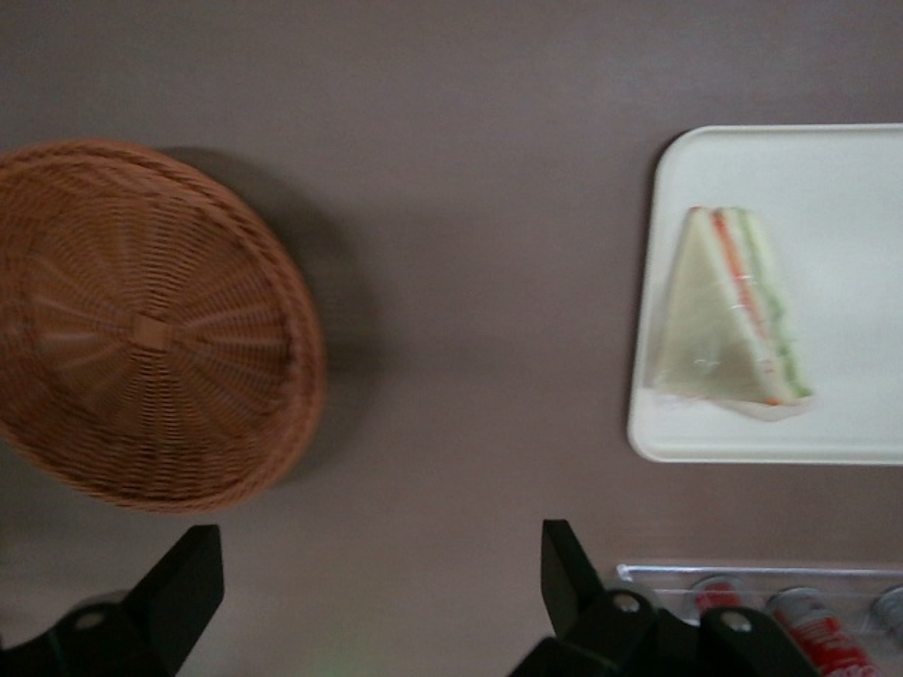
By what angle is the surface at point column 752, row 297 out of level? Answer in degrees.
11 deg.
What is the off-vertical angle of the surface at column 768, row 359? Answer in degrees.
56 deg.
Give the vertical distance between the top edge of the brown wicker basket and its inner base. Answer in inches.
1.7 inches.
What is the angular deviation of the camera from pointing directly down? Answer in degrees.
20 deg.
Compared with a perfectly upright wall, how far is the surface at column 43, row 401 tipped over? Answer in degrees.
37 deg.
